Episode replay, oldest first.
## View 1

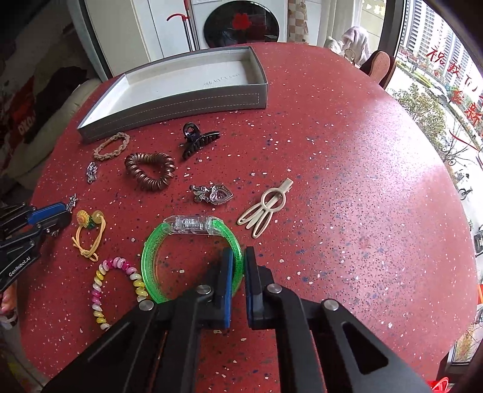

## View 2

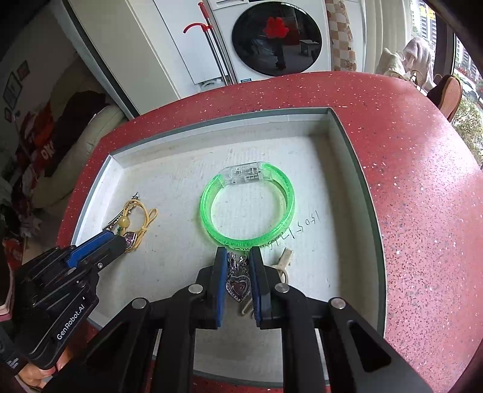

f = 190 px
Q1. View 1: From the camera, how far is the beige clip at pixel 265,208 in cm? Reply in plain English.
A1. Roughly 14.3 cm.

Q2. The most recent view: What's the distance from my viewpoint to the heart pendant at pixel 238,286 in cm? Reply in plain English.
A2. The heart pendant at pixel 238,286 sits about 11.8 cm away.

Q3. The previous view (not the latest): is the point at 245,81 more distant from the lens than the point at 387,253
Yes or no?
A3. Yes

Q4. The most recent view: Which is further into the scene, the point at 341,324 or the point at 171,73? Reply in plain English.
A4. The point at 171,73 is deeper.

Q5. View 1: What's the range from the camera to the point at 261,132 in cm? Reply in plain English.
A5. Around 18.9 cm.

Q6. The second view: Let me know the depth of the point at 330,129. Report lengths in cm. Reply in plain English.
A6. It's roughly 15.1 cm from the lens.

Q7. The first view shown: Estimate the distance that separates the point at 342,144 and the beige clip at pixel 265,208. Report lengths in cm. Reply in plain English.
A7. About 12.5 cm.

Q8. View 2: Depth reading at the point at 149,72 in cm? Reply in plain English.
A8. The camera is 62.4 cm from the point at 149,72.

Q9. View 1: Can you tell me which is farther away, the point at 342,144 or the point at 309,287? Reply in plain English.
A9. The point at 342,144, by depth.

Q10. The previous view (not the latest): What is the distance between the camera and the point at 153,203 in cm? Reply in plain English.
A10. The camera is 16.0 cm from the point at 153,203.

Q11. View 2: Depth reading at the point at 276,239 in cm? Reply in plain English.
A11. Maybe 13.0 cm.

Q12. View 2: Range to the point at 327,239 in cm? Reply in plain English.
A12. It's roughly 12.2 cm from the lens.

